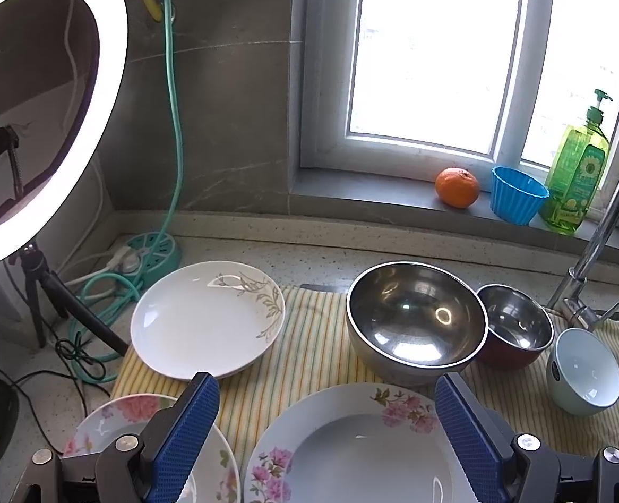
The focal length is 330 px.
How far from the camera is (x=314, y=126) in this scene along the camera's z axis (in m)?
0.553

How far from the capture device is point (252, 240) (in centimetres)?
55.1

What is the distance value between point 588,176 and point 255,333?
593 millimetres

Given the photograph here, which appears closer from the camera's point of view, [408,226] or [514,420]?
[514,420]

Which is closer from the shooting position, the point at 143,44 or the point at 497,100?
the point at 143,44

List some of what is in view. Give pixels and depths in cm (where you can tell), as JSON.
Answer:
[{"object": "white leaf-patterned plate", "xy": [206, 318], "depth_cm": 37.1}, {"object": "pale blue bowl", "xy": [585, 371], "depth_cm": 26.5}, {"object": "large pink-flowered plate", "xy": [365, 493], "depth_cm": 21.3}, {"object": "smaller pink-flowered plate", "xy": [206, 488], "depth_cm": 20.8}, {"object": "big steel bowl", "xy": [415, 321], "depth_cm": 33.2}, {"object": "ring light", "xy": [15, 100]}]

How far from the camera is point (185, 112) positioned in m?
0.439

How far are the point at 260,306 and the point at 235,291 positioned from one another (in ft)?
0.146

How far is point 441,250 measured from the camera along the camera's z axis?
51.7cm

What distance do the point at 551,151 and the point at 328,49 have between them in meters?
0.505

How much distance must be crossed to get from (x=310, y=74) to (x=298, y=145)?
0.128m

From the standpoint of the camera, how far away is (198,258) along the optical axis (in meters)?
0.515

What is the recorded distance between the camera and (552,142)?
527 mm

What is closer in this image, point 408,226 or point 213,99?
point 213,99

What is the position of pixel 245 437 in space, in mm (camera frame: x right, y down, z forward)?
(-61, 167, 258)

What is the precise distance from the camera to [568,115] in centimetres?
47.3

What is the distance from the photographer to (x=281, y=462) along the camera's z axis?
0.732 feet

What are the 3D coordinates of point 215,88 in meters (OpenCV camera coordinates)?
(-0.136, -0.235, 0.415)
